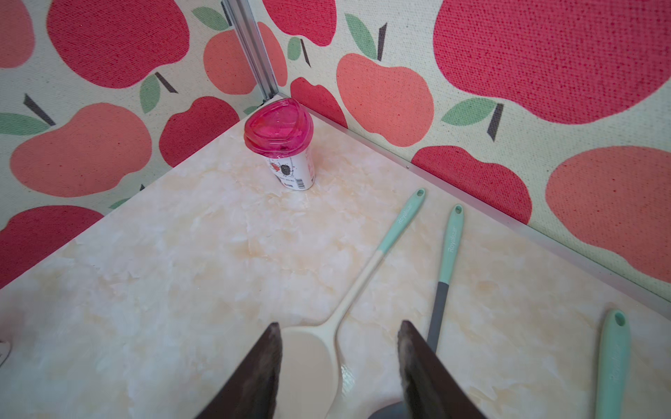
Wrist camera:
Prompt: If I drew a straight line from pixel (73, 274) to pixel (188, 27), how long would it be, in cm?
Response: 43.3 centimeters

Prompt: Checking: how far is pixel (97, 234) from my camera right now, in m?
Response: 0.400 meters

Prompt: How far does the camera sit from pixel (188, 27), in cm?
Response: 43.5 centimeters

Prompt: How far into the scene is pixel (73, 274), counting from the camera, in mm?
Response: 363 millimeters

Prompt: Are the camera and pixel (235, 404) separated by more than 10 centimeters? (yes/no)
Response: No

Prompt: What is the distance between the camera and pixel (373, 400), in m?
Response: 0.235 meters

